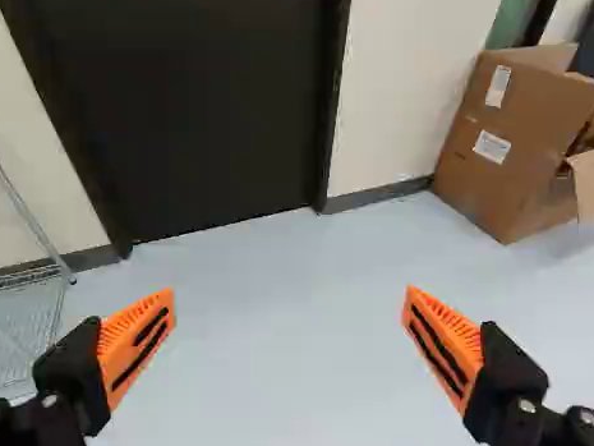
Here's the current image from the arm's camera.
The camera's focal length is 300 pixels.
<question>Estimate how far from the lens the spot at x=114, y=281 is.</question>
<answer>approx. 45.8 in</answer>
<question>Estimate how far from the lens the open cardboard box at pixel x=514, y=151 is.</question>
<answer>approx. 49.4 in</answer>
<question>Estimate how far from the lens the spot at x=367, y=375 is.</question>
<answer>approx. 36.3 in</answer>
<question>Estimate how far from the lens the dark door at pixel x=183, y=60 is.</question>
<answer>approx. 39.6 in</answer>
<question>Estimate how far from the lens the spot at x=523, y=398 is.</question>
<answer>approx. 4.4 in</answer>
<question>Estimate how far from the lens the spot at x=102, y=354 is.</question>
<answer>approx. 4.6 in</answer>
